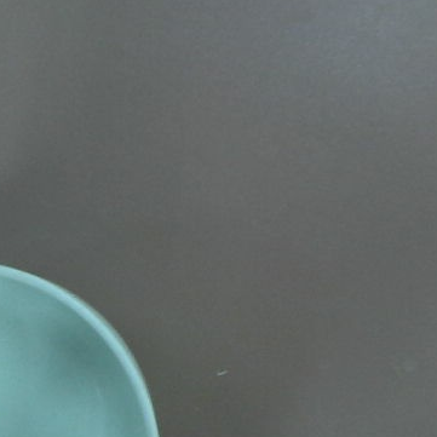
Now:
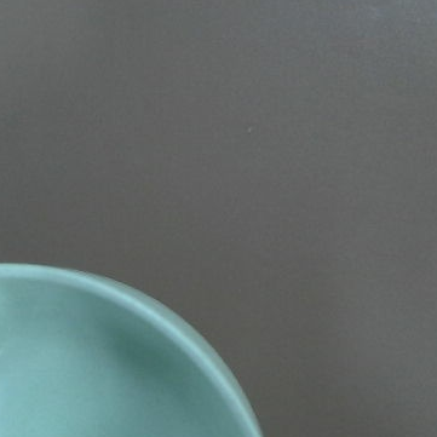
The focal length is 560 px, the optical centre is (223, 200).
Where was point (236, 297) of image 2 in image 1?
[79, 180]
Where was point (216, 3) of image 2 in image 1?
out of view
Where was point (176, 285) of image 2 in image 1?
[11, 156]
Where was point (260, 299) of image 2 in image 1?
[107, 186]
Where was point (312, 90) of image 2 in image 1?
out of view
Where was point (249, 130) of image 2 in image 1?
out of view
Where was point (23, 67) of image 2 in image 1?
out of view
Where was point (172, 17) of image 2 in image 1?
out of view
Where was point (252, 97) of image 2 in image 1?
out of view
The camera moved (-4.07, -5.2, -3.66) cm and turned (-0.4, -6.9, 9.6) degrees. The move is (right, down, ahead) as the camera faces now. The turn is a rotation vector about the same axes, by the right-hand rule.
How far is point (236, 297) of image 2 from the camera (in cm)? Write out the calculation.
In image 1: (79, 180)
Lens distortion: small
With the camera's turn undone = (79, 180) rotated by (0.4, 6.9, -9.6) degrees = (147, 195)
Shift in y = 195 - 297 = -102 px
Pixels from centre = 195 - 200 = -5 px
Depth = (focal length * move down - pixels from centre * move ahead) / shift = (560 * (-5.2) - (-5) * (-3.66)) / (-102) = (-2912 - 18.3) / (-102) = -2930.3 / (-102) = 28.7 cm
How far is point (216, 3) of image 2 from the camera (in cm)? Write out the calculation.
In image 1: out of view, so can't triangulate
Depth ≈ 29.2 cm
